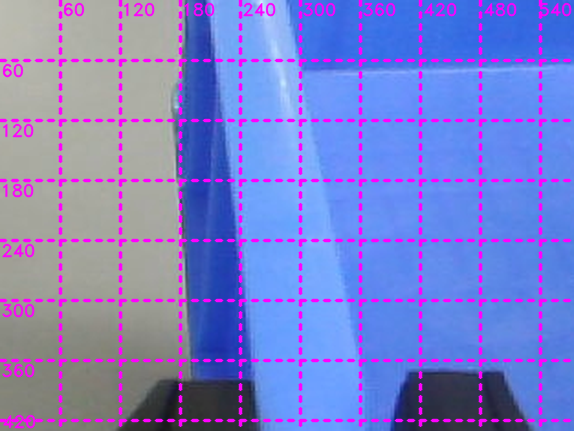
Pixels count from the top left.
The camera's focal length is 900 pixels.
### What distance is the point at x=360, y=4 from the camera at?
about 35.6 centimeters

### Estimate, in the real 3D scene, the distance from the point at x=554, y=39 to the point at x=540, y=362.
about 15.0 centimeters

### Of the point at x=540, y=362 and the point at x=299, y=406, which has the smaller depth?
the point at x=299, y=406

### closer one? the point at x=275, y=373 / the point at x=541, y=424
the point at x=275, y=373

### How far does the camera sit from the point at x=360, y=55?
about 38.6 centimeters

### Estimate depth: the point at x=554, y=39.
about 38.7 centimeters

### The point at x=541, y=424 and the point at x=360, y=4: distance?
about 17.2 centimeters

